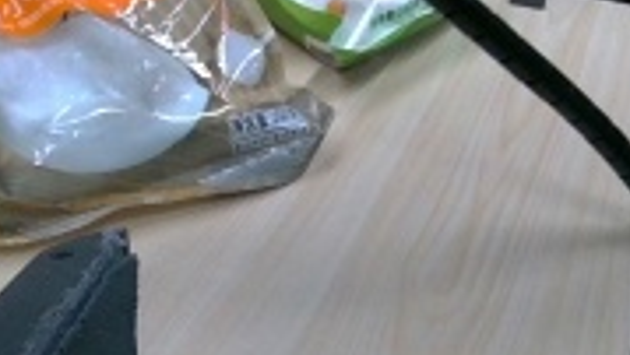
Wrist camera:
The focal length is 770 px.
- In this image, is pixel (505,191) over 20 cm away from the camera?
- yes
- Any idea how far pixel (160,349) is from pixel (505,191), in cm?
- 15.4 cm
- Quick one: pixel (29,22) nearer the lens than pixel (607,72)?
- yes
- Pixel (54,36) or pixel (160,349): which one is nearer the camera?
- The closer one is pixel (160,349).
- Let me know the depth of pixel (304,152). Answer in cm.
- Around 30.4 cm.
